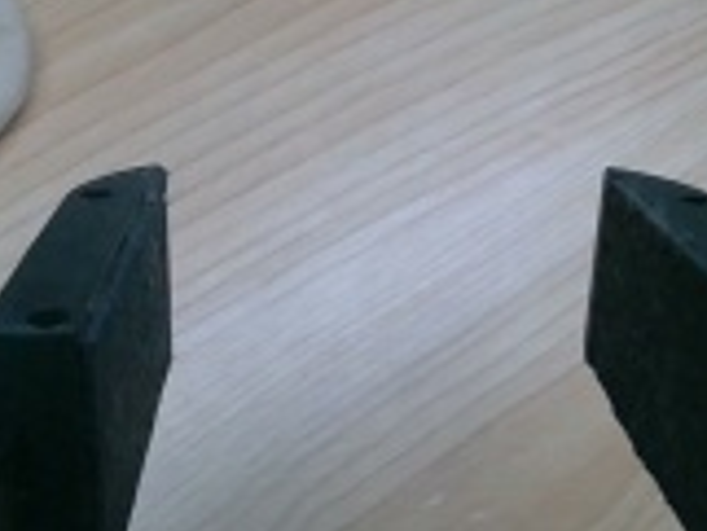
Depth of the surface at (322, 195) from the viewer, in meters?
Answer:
0.192 meters
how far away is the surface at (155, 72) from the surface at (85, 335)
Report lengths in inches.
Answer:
5.6 inches
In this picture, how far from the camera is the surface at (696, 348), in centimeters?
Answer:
8.6 centimeters
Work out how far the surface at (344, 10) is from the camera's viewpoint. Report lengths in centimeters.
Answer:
22.1 centimeters
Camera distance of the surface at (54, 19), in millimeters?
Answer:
212 millimeters
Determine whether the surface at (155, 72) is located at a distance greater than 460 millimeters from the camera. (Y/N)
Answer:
N
